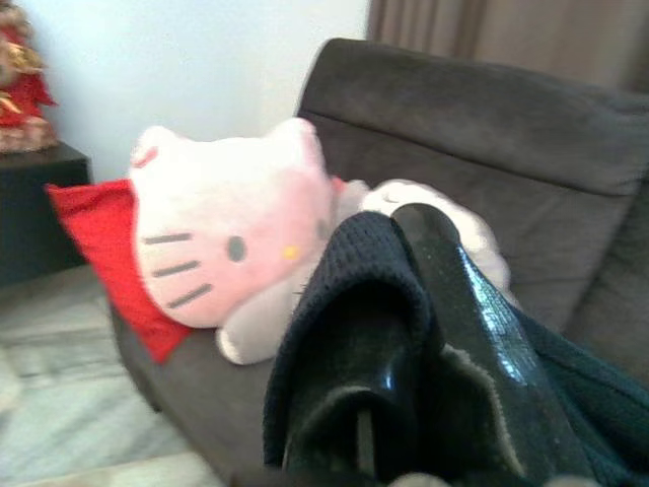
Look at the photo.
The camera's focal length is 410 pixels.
Could you check if the spot at pixel (66, 390) is closer to the camera than 480 mm? Answer in JSON.
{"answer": false}
Is the spot at pixel (474, 102) or is the spot at pixel (140, 409) the farther one from the camera? Answer in JSON.
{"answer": "spot at pixel (140, 409)"}
Taking the spot at pixel (41, 169) as the closer one, how much farther is the spot at pixel (45, 138), in millimetres? Answer in JSON.
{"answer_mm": 150}
Please report the distance between the lens and the spot at pixel (578, 91). I need it in millimetres. Answer in JSON.
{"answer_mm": 831}
Say how far the spot at pixel (140, 409) is from the spot at pixel (474, 102). I need it in millimetres. Answer in JSON.
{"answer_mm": 1054}
Range to the spot at pixel (434, 84), in millimetres? Answer in JSON.
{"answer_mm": 908}
